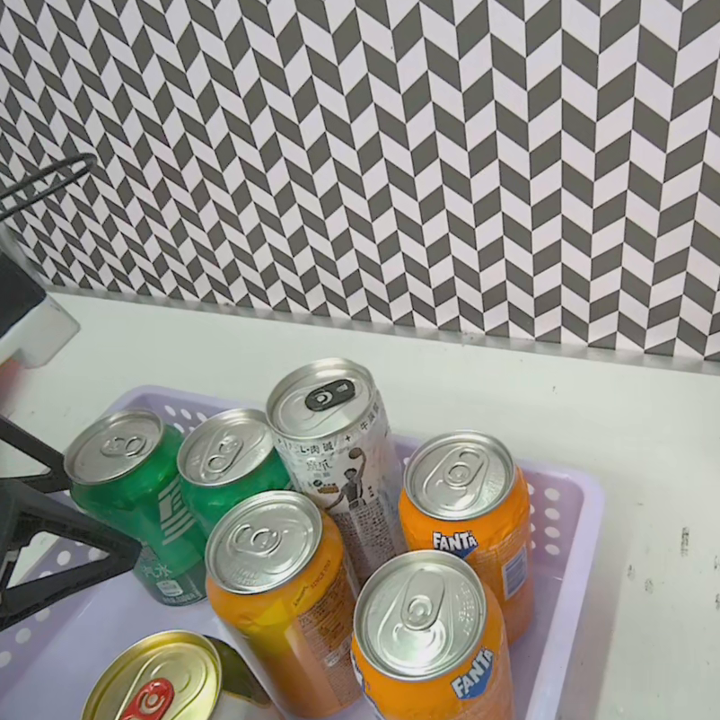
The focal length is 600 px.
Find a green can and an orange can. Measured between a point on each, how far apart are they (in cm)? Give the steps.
Green can: pixel (124, 452), depth ≈ 32.9 cm
Orange can: pixel (428, 619), depth ≈ 23.7 cm
Difference across the image ≈ 17.7 cm
Depth difference = 32.9 - 23.7 = 9.2 cm
Distance = √(difference across the image² + depth difference²) = √(17.7² + 9.2²) = 19.9 cm
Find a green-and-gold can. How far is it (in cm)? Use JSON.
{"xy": [178, 698], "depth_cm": 23.2}
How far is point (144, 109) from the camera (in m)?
0.55
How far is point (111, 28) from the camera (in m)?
0.51
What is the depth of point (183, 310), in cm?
68.8
